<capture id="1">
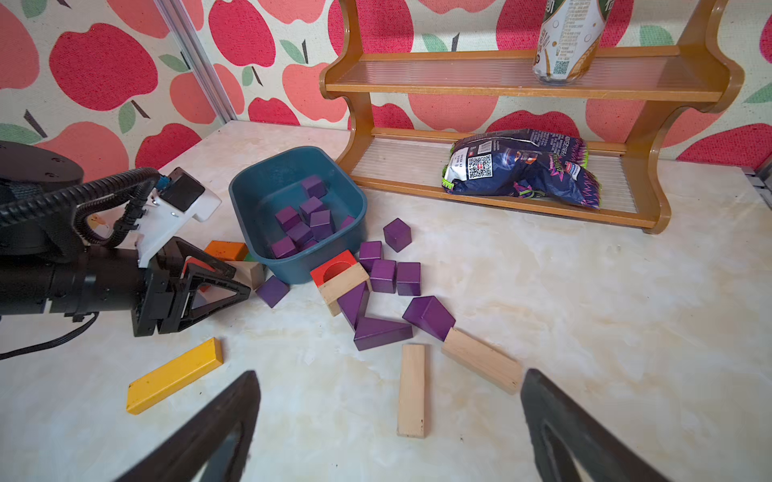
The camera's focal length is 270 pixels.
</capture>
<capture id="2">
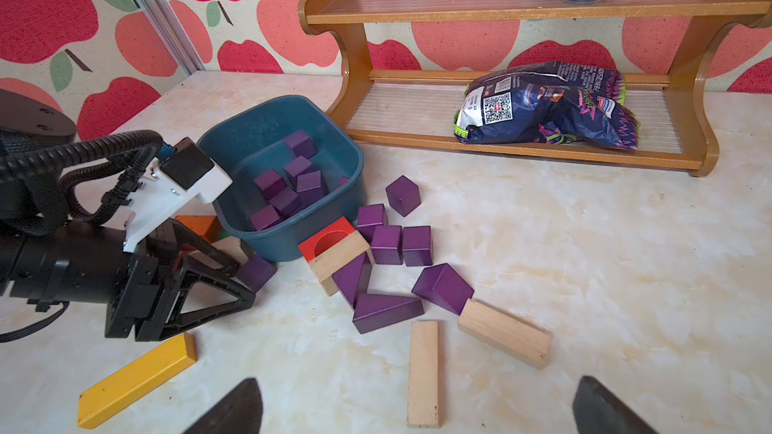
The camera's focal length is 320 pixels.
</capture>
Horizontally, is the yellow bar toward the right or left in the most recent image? left
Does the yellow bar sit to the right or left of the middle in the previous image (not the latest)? left
